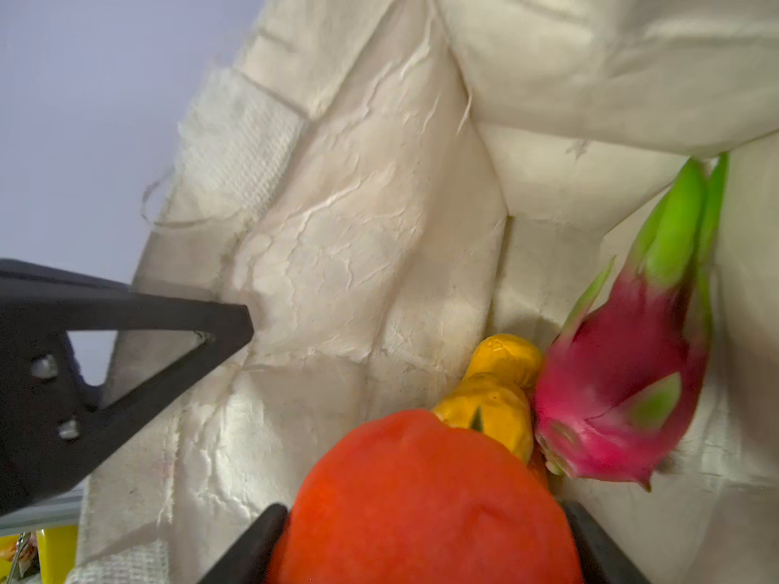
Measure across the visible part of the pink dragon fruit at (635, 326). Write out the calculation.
Real span ~ 17.5 cm
Opposite edges: (592, 478), (680, 170)
Span in the image = sqrt((680 - 592)**2 + (478 - 170)**2) = 320 px
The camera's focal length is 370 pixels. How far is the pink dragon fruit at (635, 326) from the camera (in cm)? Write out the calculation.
Depth = focal length * real span / span in the image = 370 * 17.5 / 320 = 20.2 cm
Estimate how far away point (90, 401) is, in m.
0.133
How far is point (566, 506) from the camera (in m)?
0.089
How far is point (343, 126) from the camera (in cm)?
14.9
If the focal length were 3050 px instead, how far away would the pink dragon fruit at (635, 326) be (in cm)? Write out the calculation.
Depth = focal length * real span / span in the image = 3050 * 17.5 / 320 = 166.8 cm
